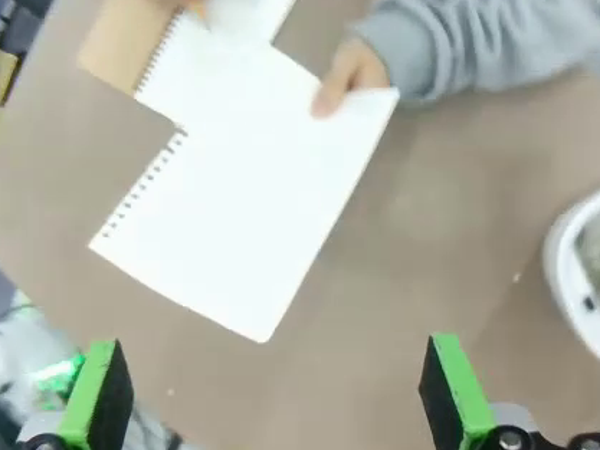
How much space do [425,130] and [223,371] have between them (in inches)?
13.70

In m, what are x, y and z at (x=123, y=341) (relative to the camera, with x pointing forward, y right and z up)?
(0.640, -0.229, -0.149)

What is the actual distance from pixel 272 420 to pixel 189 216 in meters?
0.321

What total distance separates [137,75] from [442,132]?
1.273ft

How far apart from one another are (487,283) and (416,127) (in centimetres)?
17.0

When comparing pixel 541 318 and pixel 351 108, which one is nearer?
pixel 351 108

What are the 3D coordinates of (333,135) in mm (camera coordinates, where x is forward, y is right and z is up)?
(380, 24, 65)

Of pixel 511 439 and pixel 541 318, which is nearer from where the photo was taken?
pixel 511 439

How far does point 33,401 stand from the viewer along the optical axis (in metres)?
0.792

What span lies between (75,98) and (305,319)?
0.445 m

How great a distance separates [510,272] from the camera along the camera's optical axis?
1.558 feet

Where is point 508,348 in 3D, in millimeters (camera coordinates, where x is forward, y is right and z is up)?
(473, 202, -120)

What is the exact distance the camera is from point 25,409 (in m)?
0.800

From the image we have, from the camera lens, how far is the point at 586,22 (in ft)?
1.352

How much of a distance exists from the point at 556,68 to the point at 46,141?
662 mm

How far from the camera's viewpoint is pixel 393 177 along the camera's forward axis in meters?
0.519

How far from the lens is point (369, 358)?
52.4 centimetres

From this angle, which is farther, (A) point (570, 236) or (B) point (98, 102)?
(B) point (98, 102)

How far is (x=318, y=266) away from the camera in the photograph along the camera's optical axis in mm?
546

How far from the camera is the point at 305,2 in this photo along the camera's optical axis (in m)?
0.559

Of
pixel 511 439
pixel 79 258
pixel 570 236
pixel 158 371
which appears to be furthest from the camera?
pixel 79 258

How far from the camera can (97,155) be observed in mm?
660

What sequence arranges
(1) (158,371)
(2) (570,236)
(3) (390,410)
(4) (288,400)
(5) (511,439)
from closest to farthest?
(5) (511,439) < (2) (570,236) < (3) (390,410) < (4) (288,400) < (1) (158,371)
